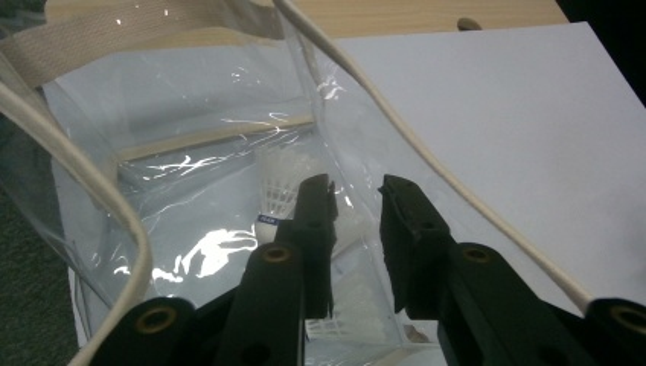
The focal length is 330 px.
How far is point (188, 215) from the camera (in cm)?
28.4
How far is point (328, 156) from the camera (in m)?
0.343
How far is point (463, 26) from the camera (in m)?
0.515
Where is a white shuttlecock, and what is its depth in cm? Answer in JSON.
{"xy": [355, 324], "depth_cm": 29.1}
